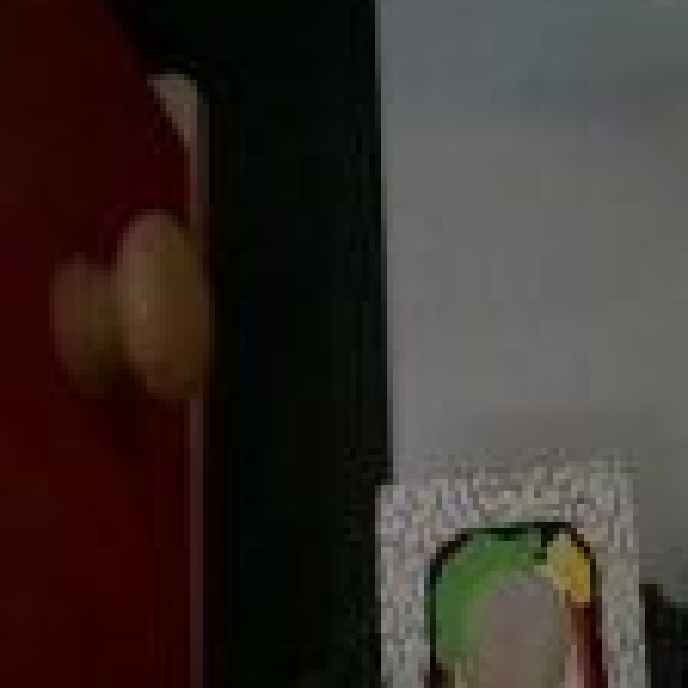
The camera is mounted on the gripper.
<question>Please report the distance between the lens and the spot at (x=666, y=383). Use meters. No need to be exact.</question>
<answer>0.19</answer>
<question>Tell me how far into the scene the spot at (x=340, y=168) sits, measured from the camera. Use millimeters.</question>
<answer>223</answer>
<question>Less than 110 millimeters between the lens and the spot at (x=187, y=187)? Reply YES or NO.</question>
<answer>NO.</answer>
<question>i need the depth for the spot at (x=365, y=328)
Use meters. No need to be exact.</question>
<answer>0.21</answer>
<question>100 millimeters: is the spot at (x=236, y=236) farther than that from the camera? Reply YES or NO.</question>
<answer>YES.</answer>
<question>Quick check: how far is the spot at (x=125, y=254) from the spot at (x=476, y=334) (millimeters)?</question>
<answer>79</answer>
